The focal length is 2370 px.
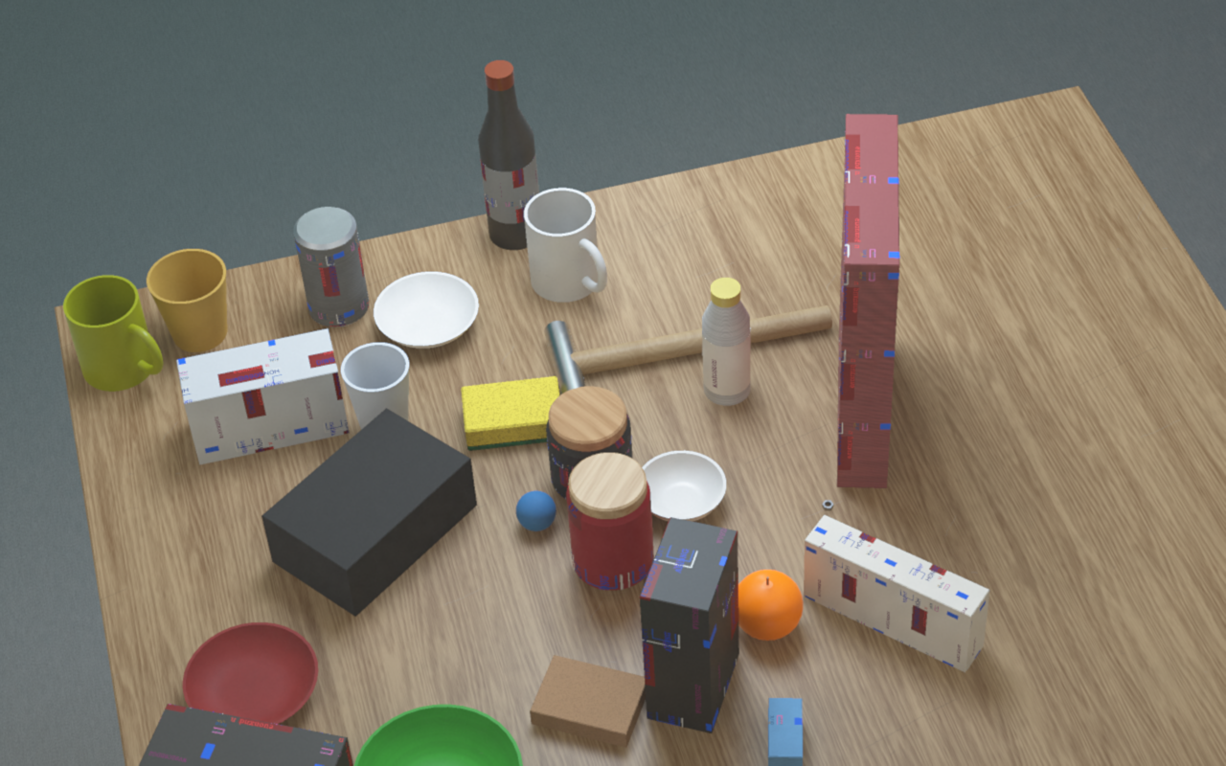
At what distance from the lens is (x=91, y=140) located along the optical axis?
13.217 feet

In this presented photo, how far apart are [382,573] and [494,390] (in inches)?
9.99

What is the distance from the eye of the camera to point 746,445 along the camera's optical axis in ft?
7.880

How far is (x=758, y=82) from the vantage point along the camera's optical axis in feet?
13.296

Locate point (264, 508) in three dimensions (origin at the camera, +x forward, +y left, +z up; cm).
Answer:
(237.3, 34.9, -12.6)

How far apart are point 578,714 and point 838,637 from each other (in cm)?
26.2

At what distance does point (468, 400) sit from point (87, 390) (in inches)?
16.33

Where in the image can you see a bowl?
(425, 309)

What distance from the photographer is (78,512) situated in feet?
11.311

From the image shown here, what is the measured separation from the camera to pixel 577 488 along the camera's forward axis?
2211 millimetres

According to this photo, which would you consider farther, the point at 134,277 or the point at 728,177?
the point at 134,277

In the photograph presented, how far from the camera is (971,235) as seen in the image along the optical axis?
260.1 cm

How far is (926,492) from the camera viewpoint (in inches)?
92.43

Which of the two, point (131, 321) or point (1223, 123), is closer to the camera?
point (131, 321)

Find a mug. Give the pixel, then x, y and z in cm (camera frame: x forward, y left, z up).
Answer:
[111,333], at (243.7, 51.6, 5.1)

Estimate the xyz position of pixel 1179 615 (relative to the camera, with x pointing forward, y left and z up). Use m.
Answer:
(2.229, -0.533, -0.219)

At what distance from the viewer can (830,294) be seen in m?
2.547

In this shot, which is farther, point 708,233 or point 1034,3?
point 1034,3

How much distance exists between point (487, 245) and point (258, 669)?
24.05 inches
